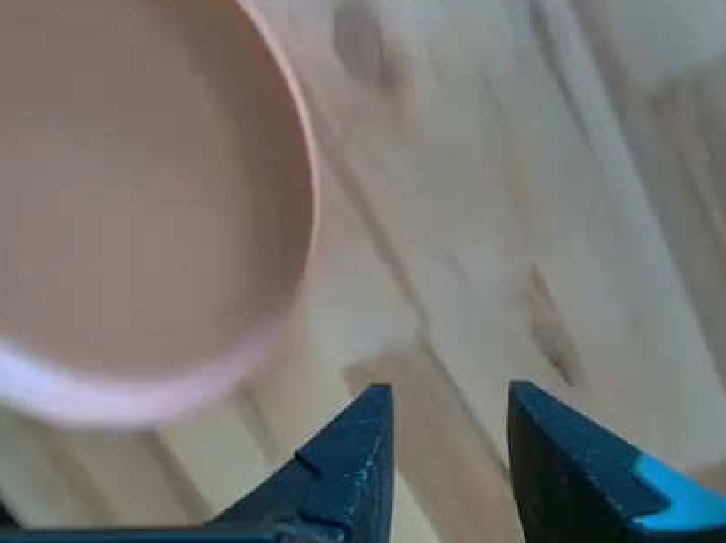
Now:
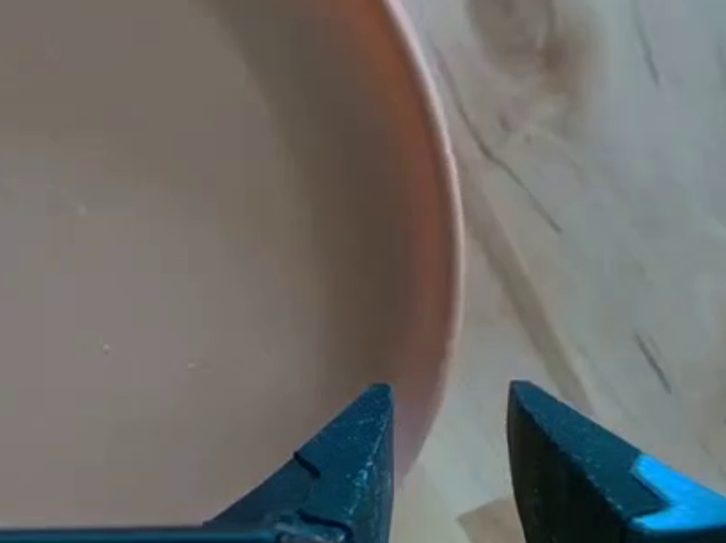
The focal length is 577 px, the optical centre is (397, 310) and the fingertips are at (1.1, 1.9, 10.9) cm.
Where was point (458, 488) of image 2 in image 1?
[340, 343]
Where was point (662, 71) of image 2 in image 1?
[449, 88]
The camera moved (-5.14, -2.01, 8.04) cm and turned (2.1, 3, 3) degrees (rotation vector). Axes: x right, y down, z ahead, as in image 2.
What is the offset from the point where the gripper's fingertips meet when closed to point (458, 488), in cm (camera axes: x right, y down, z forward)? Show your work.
In image 1: (340, 343)
Lens distortion: small
Without the rotation = (340, 343) rotated by (-2.1, -3, -3) degrees = (311, 368)
Disparity in x = 311 - 458 = -147 px
Pixels from centre = 311 - 397 = -86 px
Depth = (focal length * move right - pixels from centre * move ahead) / disparity = (577 * (-5.14) - (-86) * 8.04) / (-147) = (-2965.78 - (-691.44)) / (-147) = -2274.34 / (-147) = 15.5 cm
Right of the camera = (x - centre x) * depth / focal length = (458 - 397) * 15.5 / 577 = 1.6 cm
Down from the camera = (y - centre y) * depth / focal length = (488 - 310) * 15.5 / 577 = 4.8 cm
From the fingertips = (right, down, depth) - fingertips = (1.6, 4.8, 15.5) - (1.1, 1.9, 10.9) = (0.5, 2.9, 4.6) cm
Between the fingers? no
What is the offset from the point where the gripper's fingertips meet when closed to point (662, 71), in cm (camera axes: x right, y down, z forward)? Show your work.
In image 1: (449, 88)
Lens distortion: small
Without the rotation = (449, 88) rotated by (-2.1, -3, -3) degrees = (407, 111)
Disparity in x = 407 - 662 = -255 px
Pixels from centre = 407 - 397 = 10 px
Depth = (focal length * move right - pixels from centre * move ahead) / disparity = (577 * (-5.14) - 10 * 8.04) / (-255) = (-2965.78 - 80.4) / (-255) = -3046.18 / (-255) = 11.9 cm
Right of the camera = (x - centre x) * depth / focal length = (662 - 397) * 11.9 / 577 = 5.5 cm
Down from the camera = (y - centre y) * depth / focal length = (71 - 310) * 11.9 / 577 = -4.9 cm
From the fingertips = (right, down, depth) - fingertips = (5.5, -4.9, 11.9) - (1.1, 1.9, 10.9) = (4.4, -6.8, 1.0) cm
Between the fingers? no
